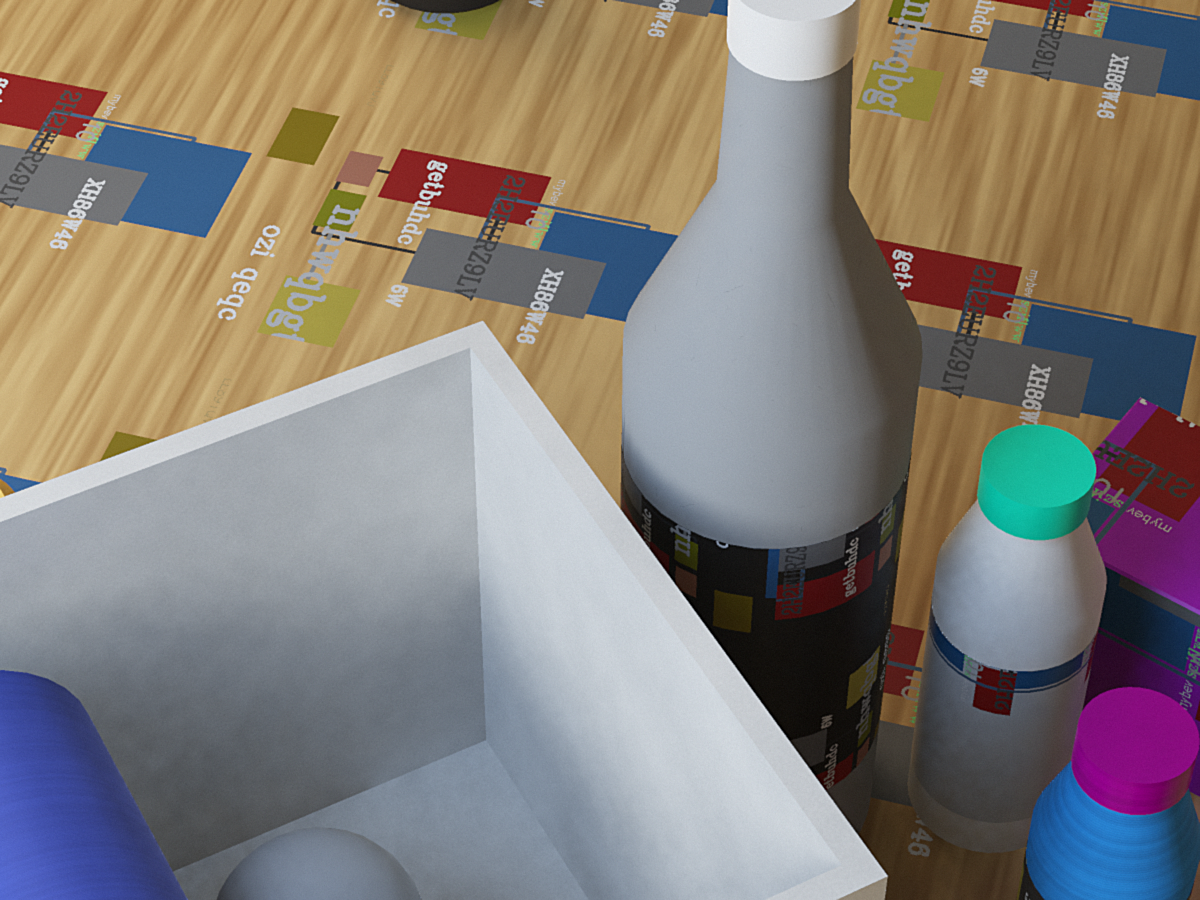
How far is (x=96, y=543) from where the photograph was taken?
749 millimetres

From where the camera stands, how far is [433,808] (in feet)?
2.866

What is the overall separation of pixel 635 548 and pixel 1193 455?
22.5 centimetres

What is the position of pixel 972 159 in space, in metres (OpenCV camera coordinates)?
(0.136, -0.106, 1.078)

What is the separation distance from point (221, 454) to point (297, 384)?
0.249 meters

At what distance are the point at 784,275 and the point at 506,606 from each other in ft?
0.531

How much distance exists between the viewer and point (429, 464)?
79.2 centimetres

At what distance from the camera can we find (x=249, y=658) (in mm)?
810

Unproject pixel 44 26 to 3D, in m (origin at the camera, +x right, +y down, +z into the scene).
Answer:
(-0.212, -0.162, 1.128)

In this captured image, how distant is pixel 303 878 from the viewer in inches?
29.40

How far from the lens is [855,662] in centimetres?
79.7

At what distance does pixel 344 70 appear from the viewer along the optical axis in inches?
43.74

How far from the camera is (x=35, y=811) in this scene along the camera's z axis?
2.287ft

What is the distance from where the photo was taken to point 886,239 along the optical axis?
1.048 metres

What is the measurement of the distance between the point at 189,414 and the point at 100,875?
32.1cm

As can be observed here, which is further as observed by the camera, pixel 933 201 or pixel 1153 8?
pixel 1153 8

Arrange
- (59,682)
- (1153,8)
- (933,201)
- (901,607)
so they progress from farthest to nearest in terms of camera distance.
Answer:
(1153,8) → (933,201) → (901,607) → (59,682)

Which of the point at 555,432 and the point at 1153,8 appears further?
the point at 1153,8

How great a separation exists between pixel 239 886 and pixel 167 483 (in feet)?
0.343

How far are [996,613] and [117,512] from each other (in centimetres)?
23.5

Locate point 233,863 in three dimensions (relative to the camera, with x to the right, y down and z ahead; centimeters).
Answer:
(-10.7, 12.0, 86.0)

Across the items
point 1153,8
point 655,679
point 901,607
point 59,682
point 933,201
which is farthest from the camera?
point 1153,8
